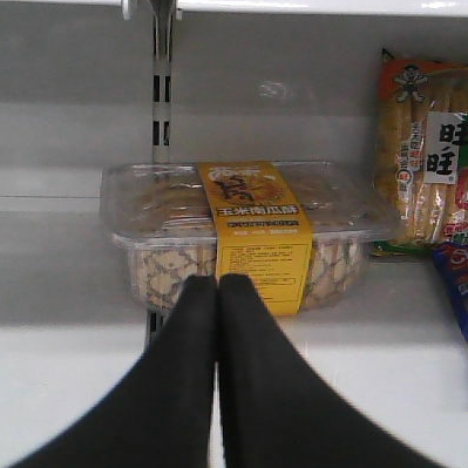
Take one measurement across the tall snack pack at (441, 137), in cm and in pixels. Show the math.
Real span ≈ 17.9 cm
Edge pixels: (433, 245), (447, 62)
Span in pixels = sqrt((447 - 433)^2 + (245 - 62)^2) = 184 px
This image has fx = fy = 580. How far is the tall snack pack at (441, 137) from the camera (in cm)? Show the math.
Depth = focal length * real span / span in pixels = 580 * 17.9 / 184 = 56.4 cm
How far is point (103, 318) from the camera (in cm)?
47.3
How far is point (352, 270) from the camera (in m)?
0.474
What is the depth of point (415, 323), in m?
0.482
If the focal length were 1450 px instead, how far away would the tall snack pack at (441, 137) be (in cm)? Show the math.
Depth = focal length * real span / span in pixels = 1450 * 17.9 / 184 = 141.1 cm
